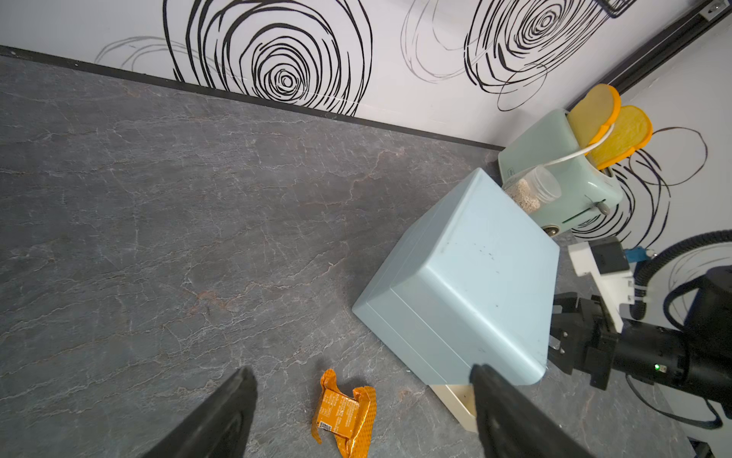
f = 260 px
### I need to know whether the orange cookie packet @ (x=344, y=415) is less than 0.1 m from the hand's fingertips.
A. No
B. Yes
A

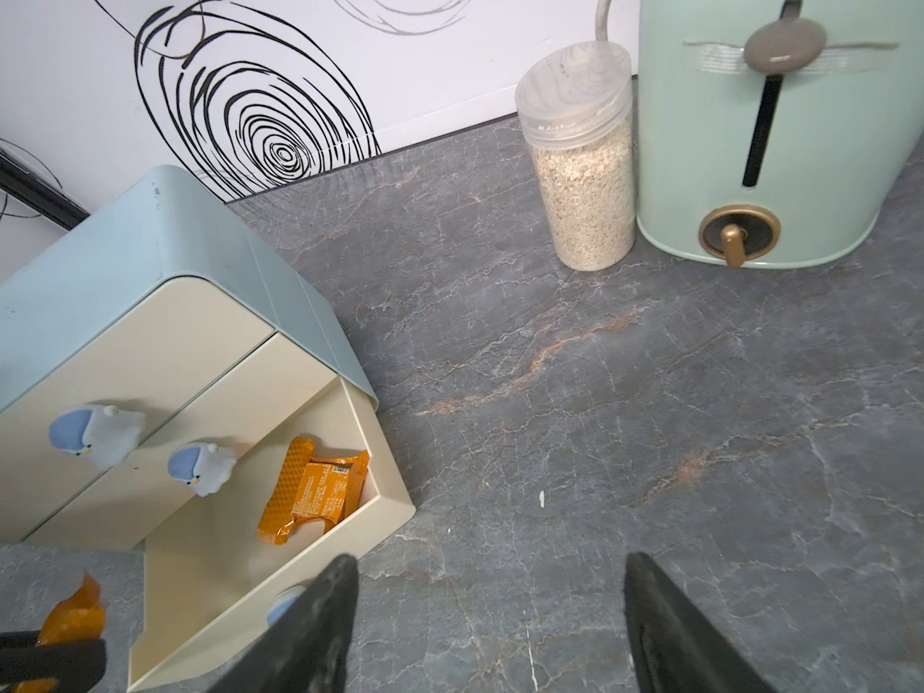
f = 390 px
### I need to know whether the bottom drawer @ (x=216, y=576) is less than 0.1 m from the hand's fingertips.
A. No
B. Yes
A

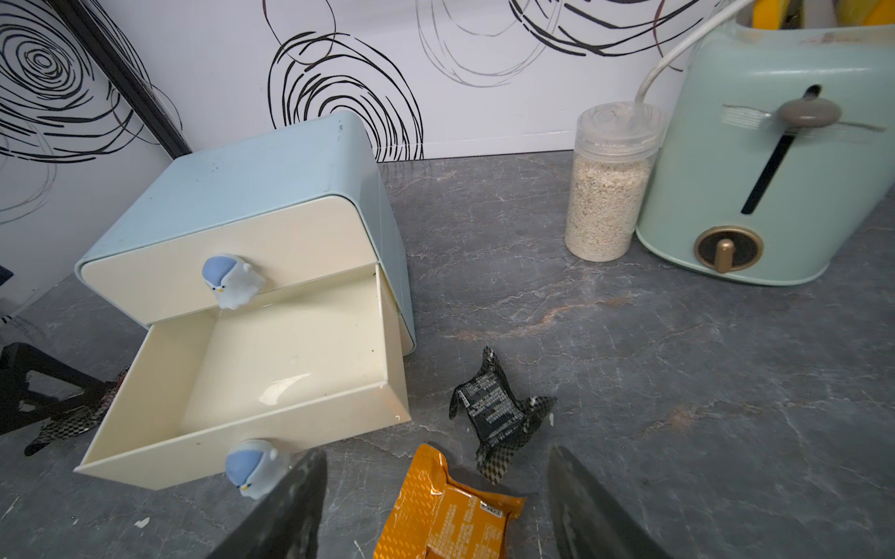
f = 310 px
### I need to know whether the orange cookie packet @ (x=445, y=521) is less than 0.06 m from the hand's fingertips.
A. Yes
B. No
B

